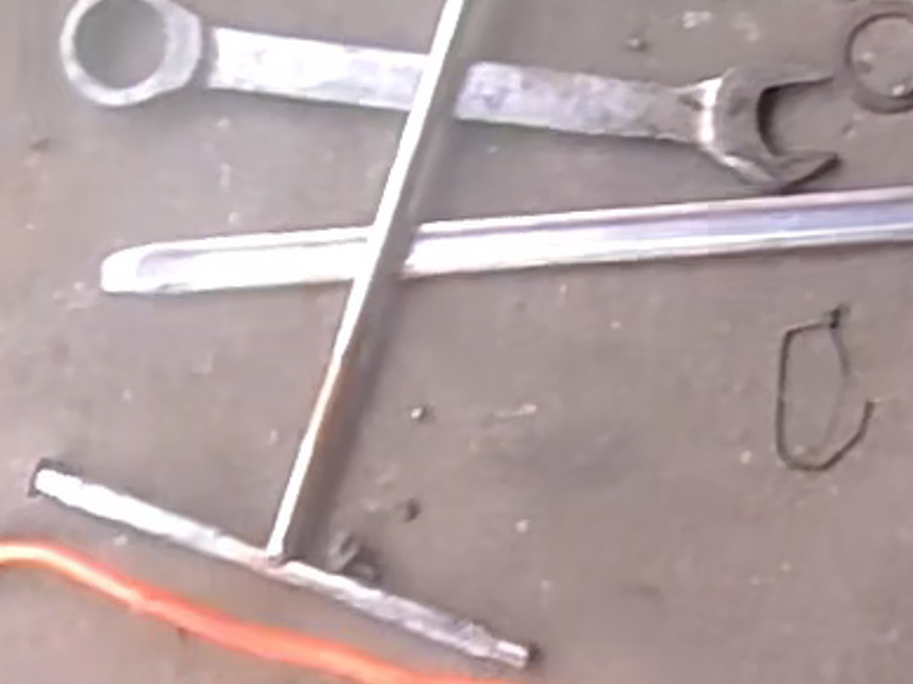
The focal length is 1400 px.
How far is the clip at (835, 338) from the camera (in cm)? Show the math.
Opposite edges: (824, 312), (824, 472)
Real size ≈ 5.1 cm
Size in the image = 472 − 312 = 160 px
Depth = focal length × real size / size in the image = 1400 × 5.1 / 160 = 44.6 cm
